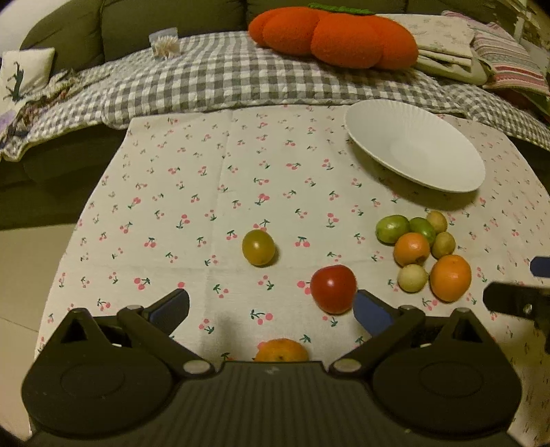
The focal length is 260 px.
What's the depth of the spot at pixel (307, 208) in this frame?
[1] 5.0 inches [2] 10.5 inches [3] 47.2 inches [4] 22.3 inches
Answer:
[2]
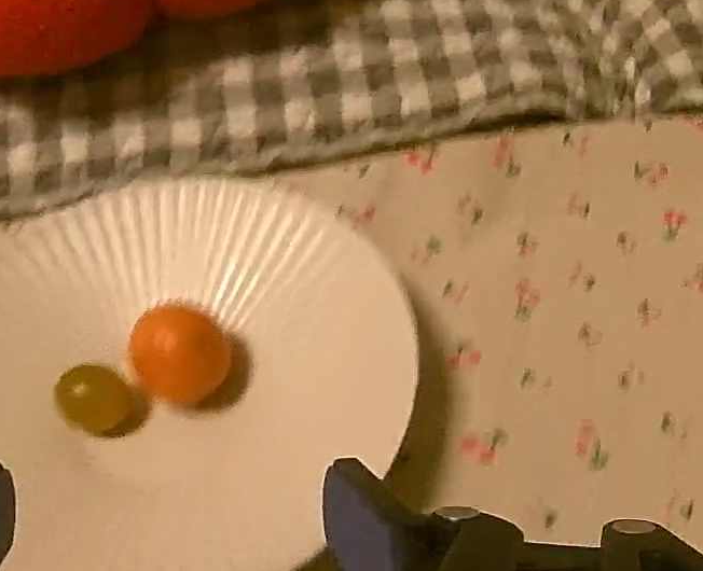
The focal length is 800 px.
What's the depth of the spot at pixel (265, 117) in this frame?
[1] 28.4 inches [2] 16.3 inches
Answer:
[2]
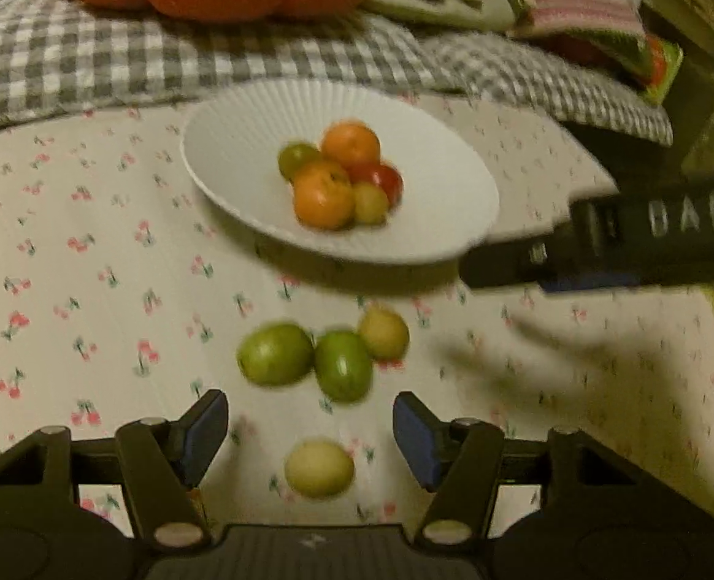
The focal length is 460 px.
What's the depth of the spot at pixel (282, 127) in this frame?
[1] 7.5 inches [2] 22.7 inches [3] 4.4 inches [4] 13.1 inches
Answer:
[4]
